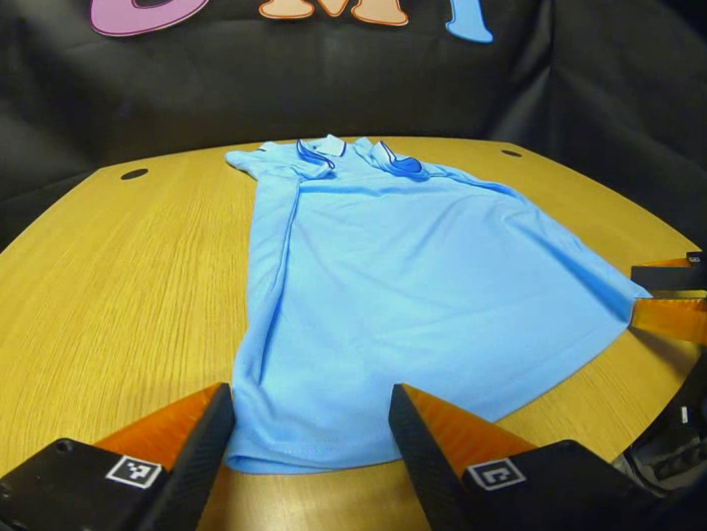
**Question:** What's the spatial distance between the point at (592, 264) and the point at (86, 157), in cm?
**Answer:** 86.9 cm or so.

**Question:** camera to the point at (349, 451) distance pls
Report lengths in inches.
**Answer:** The point at (349, 451) sits about 5.1 in away.

